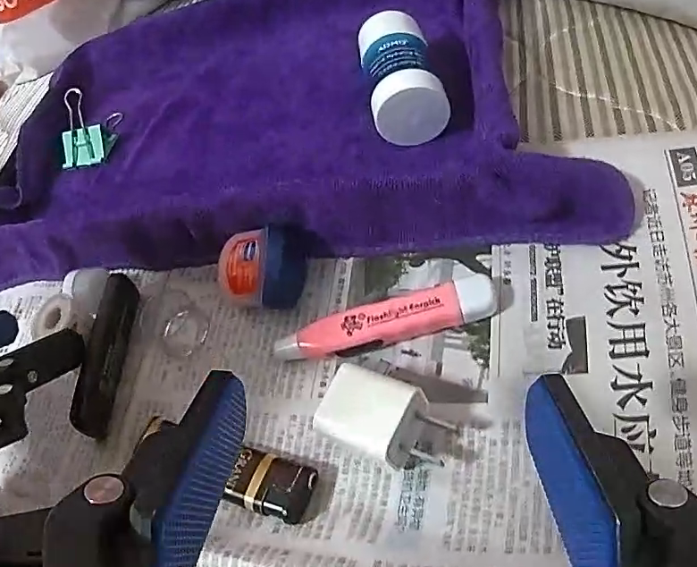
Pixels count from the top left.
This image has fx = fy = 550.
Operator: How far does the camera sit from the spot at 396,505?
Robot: Close to 17.7 centimeters.
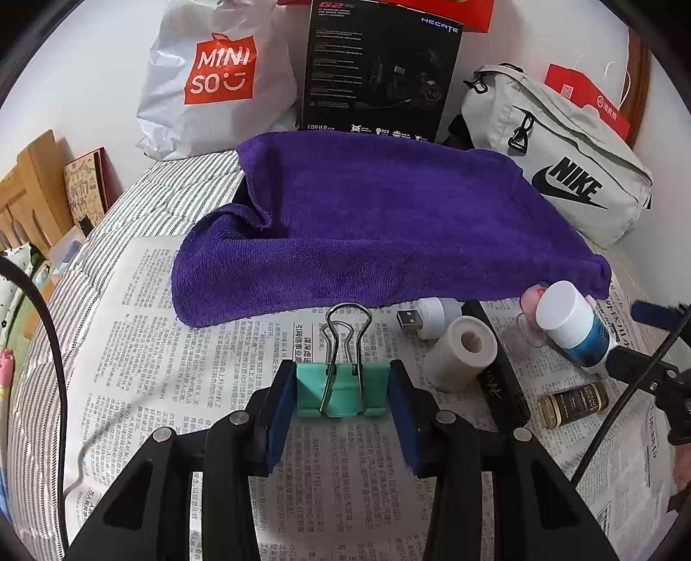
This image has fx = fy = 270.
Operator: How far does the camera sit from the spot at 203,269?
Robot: Close to 12.5 centimeters.
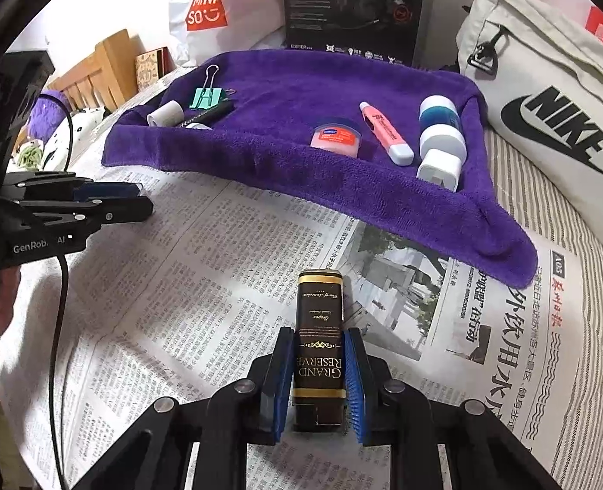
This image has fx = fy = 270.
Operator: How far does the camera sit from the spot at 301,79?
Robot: Close to 28.1 centimeters.
